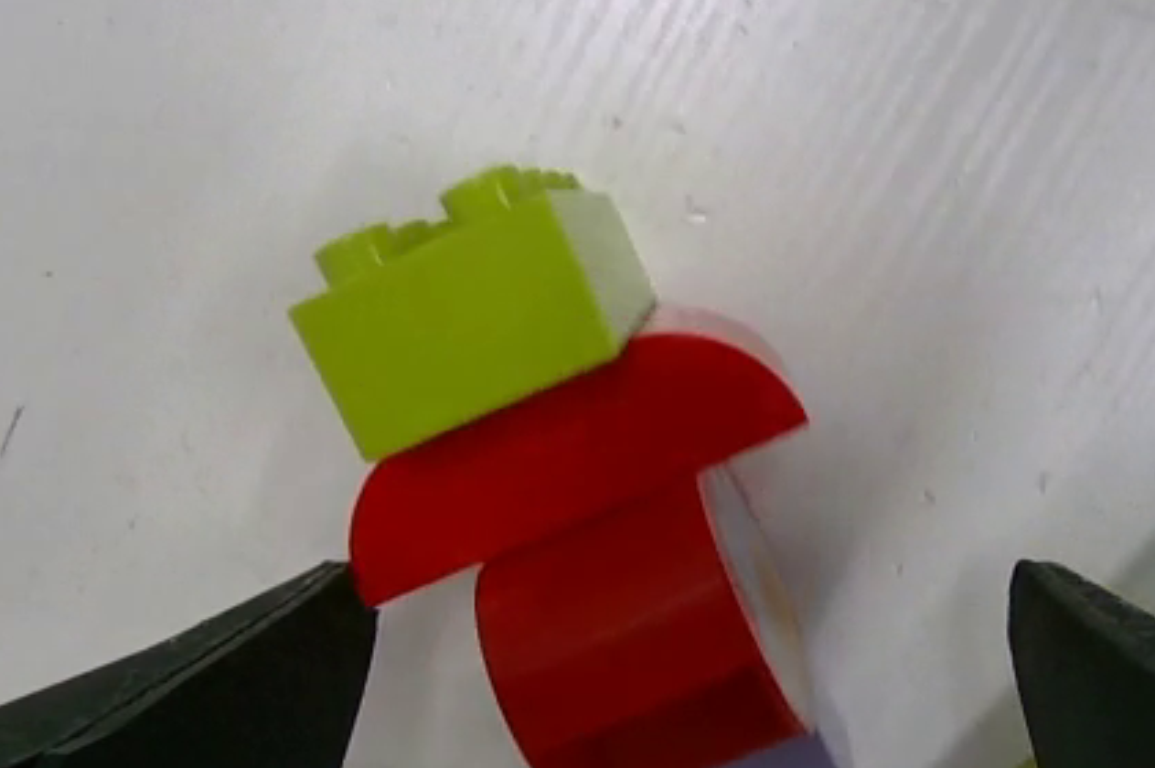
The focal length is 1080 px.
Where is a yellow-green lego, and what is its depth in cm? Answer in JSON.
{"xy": [445, 322], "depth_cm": 11.5}
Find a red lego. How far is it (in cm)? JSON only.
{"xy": [640, 643], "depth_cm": 12.7}
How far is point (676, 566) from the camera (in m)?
0.130
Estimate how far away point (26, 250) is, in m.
0.175
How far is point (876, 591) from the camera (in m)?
0.190
